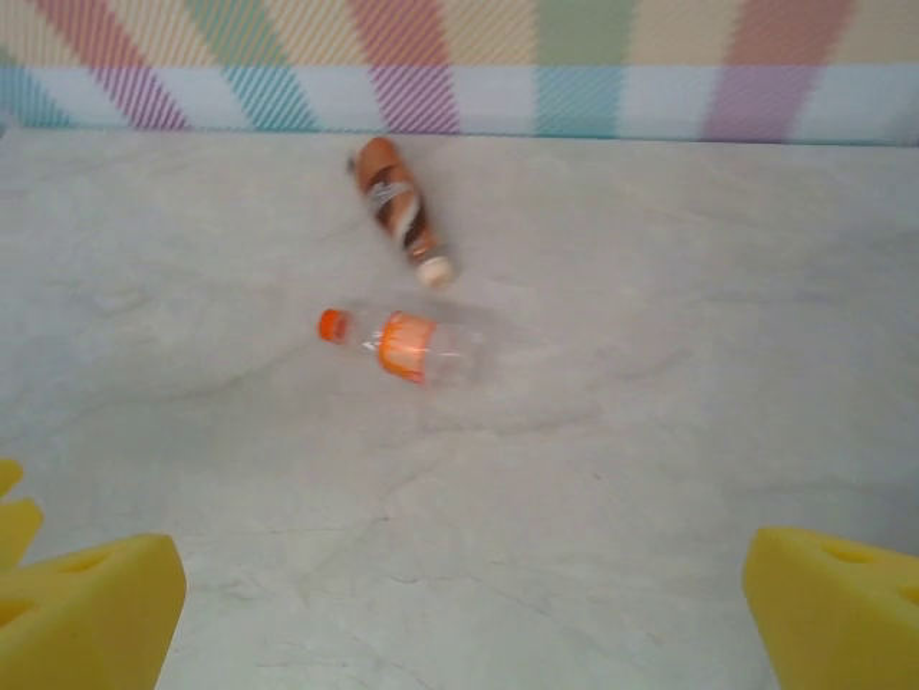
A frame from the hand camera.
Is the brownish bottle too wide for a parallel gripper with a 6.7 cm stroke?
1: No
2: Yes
1
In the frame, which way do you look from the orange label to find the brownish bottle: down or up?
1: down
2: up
2
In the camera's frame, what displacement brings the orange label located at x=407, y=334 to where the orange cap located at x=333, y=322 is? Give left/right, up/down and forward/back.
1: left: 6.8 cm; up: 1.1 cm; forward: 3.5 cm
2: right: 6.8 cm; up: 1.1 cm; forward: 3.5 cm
1
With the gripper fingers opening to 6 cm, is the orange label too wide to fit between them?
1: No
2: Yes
1
